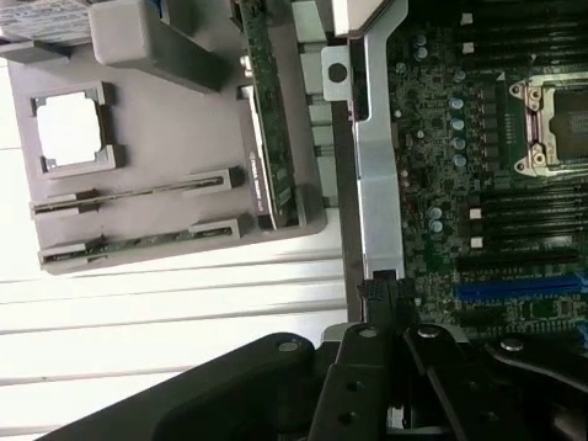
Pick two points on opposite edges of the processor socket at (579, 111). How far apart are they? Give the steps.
True size ≈ 7.3 cm
Edges: (577, 73), (583, 173)
Apparent size = √((583 - 577)² + (173 - 73)²) = 100 px
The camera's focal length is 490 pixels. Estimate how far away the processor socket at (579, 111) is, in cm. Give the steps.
Depth = focal length × true size / apparent size = 490 × 7.3 / 100 = 35.8 cm
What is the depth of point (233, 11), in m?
0.33
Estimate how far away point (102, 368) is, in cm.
37.6
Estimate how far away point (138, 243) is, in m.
0.36
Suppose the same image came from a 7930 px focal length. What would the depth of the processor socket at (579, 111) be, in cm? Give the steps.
Depth = focal length × true size / apparent size = 7930 × 7.3 / 100 = 578.9 cm
